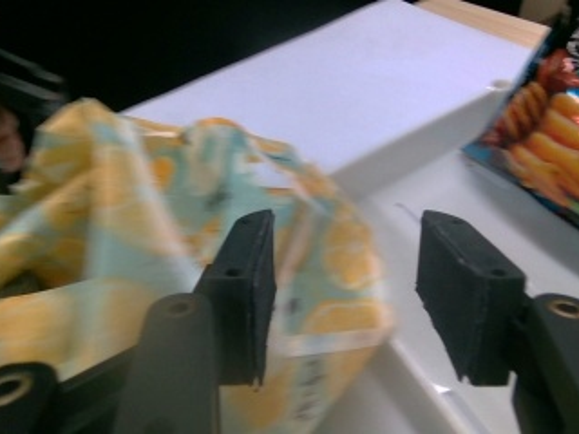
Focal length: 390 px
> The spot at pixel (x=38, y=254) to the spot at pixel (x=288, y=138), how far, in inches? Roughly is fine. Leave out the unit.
8
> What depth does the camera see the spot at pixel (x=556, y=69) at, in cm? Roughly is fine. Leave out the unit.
19
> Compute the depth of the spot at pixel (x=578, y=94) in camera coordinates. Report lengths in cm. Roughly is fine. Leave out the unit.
18
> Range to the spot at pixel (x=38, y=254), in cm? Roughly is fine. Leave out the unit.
24
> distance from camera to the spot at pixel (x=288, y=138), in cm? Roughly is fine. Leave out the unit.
36
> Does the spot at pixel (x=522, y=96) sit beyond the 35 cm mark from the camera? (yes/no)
No
